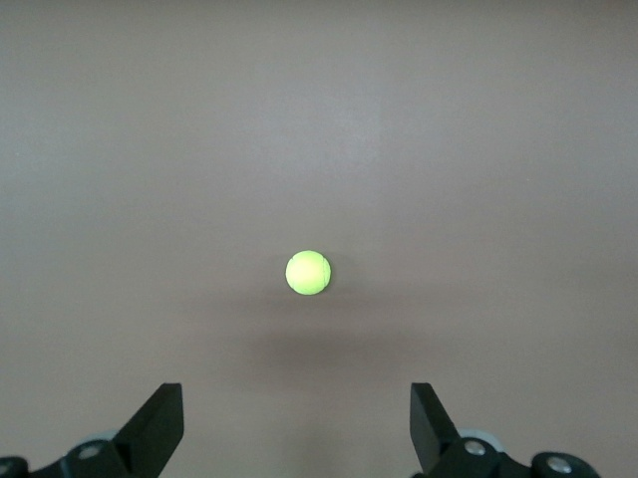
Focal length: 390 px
[request] I want to know how far point (x=128, y=406) is from the camera. A rough figure will do.
[reply] Approx. 65 cm
[request] Does point (x=410, y=447) sit beyond the 200 cm mark from the camera?
[reply] No
[request] Can you measure point (x=432, y=461) to point (x=188, y=98)? A rough figure will do.
[reply] Approx. 60 cm
[request] How far back from the lens is point (x=525, y=432)? A rough figure will do.
[reply] Approx. 62 cm
[request] Give the depth of point (x=619, y=171) relative to the camera. A rough figure will do.
[reply] Approx. 57 cm
[request] distance point (x=262, y=315) and point (x=525, y=432)
A rough figure will do.
[reply] Approx. 47 cm
[request] Tell me how far into the scene point (x=188, y=98) sits, measured from the camera. A rough figure will do.
[reply] Approx. 59 cm
[request] Depth of point (x=432, y=461) from the viewer? A rough figure will do.
[reply] Approx. 12 cm
